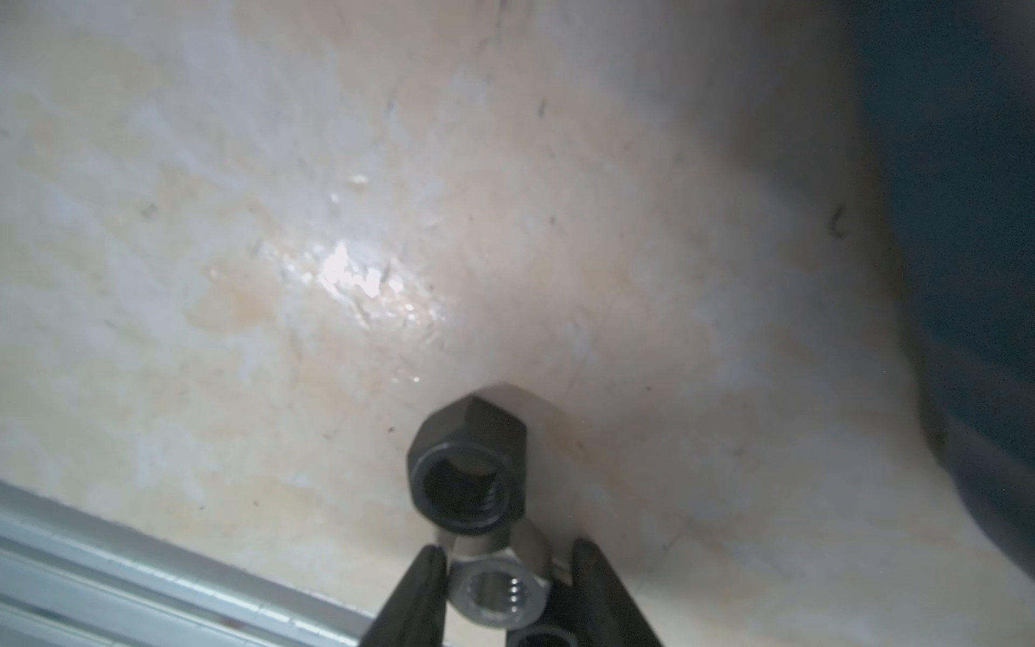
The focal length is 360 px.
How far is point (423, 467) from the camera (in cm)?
7.2
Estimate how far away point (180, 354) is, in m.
0.080
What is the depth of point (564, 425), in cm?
8.1
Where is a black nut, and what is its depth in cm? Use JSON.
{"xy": [483, 497], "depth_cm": 7.9}
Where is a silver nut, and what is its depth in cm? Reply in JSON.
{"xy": [501, 583], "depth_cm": 9.1}
